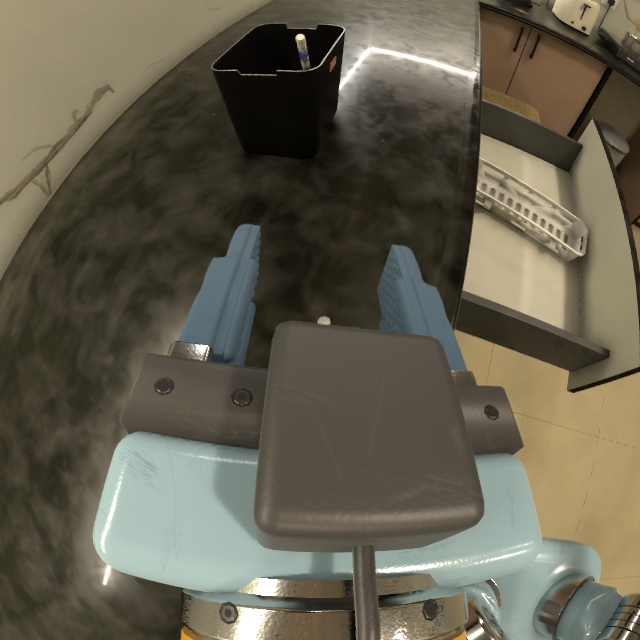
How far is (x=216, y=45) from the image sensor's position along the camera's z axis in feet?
1.755

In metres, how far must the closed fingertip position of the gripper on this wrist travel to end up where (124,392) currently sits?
0.253

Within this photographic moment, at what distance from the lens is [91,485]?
250mm

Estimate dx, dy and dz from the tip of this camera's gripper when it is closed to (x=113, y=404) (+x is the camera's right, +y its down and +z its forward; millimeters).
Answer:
(-206, 113, 124)

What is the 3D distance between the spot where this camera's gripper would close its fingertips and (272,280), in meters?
0.172

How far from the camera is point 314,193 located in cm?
35.8

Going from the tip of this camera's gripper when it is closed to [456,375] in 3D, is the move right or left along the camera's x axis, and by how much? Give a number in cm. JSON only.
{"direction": "right", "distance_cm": 4.0}

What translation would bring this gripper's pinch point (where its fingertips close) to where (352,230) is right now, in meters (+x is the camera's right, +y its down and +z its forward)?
(0.033, -0.065, 0.183)

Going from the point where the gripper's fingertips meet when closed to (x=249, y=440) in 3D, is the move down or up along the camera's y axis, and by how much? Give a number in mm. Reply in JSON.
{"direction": "down", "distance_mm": 53}

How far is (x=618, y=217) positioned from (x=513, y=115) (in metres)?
0.355

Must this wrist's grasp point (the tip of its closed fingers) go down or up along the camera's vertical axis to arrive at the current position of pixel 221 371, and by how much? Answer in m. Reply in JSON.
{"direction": "down", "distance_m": 0.041}

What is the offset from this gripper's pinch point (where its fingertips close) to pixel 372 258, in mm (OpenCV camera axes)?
(51, -33, 171)

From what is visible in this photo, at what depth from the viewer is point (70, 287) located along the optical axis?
0.327 meters

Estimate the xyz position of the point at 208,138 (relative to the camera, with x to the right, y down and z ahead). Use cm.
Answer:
(-15.7, -25.6, 40.4)

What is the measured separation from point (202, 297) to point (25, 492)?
0.391 meters

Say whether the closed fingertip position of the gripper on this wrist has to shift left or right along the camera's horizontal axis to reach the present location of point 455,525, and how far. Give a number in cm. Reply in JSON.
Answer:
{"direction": "right", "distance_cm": 1.6}

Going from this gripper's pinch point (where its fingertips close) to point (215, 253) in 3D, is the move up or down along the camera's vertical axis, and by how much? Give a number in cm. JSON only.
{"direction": "up", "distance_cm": 4.1}

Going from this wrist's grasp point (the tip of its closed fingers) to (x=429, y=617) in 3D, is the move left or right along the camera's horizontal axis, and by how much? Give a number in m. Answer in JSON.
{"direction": "right", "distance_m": 0.016}

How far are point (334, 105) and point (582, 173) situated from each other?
2.055ft

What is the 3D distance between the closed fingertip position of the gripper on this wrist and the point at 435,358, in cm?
10.8
